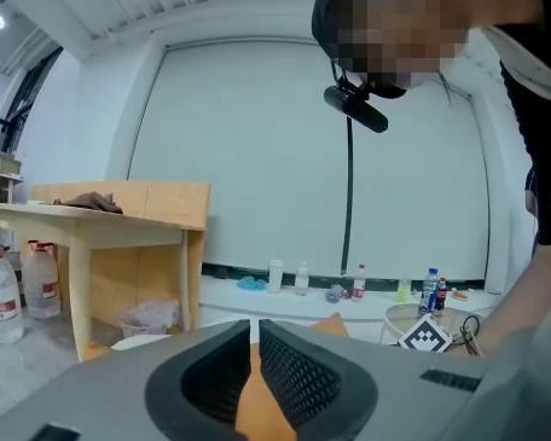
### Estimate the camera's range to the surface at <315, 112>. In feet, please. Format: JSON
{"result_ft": 4.2}

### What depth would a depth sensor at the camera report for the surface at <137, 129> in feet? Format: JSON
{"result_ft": 4.1}

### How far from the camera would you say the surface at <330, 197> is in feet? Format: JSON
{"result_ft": 4.1}

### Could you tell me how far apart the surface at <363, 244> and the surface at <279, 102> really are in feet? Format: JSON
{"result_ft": 4.0}

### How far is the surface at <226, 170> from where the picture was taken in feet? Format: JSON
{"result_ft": 4.0}

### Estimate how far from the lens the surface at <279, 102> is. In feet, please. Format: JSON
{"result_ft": 4.2}

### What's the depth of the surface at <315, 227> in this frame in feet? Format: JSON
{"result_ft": 4.0}

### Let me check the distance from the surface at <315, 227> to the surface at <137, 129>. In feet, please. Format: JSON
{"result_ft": 5.5}

